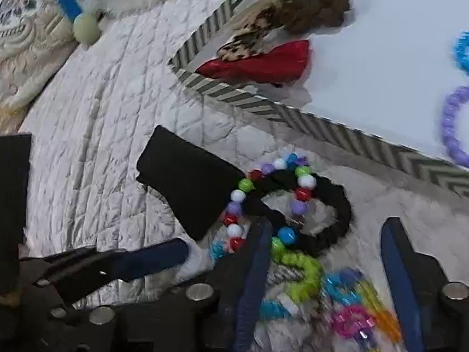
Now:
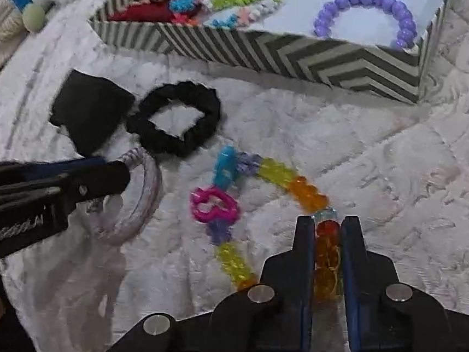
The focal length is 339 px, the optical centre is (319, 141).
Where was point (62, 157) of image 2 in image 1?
[159, 227]
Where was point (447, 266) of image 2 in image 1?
out of view
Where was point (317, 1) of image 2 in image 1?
[436, 86]
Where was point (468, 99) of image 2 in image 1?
out of view
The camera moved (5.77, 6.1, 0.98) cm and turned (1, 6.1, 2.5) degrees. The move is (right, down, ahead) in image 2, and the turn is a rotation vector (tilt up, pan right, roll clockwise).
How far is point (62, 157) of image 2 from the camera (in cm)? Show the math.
Match in image 1: (159, 227)
Lens distortion: too large to triangulate
Depth by eye ≈ 21.2 cm
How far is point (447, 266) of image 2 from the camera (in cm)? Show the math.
Match in image 1: out of view, so can't triangulate
Depth by eye ≈ 11.5 cm
